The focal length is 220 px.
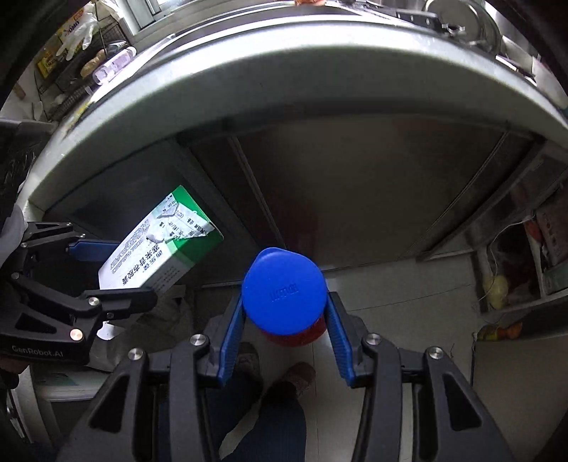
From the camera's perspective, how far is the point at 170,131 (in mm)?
130

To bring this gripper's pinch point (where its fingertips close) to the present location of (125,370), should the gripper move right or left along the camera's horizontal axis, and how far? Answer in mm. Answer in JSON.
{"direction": "left", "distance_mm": 59}

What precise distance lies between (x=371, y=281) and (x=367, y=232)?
1.295ft

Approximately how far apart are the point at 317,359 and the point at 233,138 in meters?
0.744

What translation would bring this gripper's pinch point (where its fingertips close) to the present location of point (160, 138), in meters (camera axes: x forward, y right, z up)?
(0.006, -0.099, 0.117)

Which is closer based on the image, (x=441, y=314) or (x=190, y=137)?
(x=190, y=137)

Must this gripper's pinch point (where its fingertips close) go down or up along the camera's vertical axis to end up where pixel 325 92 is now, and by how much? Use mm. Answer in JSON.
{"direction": "up", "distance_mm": 134}

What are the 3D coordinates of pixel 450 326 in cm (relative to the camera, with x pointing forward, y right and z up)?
(63.5, 65.8, -33.6)

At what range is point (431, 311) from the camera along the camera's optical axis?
0.675 meters

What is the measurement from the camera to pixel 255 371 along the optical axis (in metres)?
0.674

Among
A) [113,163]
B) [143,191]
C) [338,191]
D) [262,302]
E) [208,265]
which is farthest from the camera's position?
[208,265]

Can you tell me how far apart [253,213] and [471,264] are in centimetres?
96.8

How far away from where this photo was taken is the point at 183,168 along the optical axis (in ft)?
0.626

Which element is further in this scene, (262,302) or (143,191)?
(143,191)

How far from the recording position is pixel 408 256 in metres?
0.711

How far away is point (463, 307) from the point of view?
2.128ft

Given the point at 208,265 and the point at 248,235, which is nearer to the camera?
the point at 248,235

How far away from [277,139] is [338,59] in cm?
9.7

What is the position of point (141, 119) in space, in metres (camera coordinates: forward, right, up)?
(0.115, -0.106, 0.090)

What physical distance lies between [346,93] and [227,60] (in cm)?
8.0

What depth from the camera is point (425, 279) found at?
0.725 metres

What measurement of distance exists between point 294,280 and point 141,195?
221 mm

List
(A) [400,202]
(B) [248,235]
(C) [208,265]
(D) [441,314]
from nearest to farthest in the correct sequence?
(A) [400,202] < (B) [248,235] < (C) [208,265] < (D) [441,314]

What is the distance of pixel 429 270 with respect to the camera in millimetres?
735

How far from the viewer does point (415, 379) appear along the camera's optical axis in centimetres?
6.1

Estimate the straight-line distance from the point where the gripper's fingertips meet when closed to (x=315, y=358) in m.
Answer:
0.694

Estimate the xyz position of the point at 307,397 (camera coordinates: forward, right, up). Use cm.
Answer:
(64.0, 7.9, -56.0)
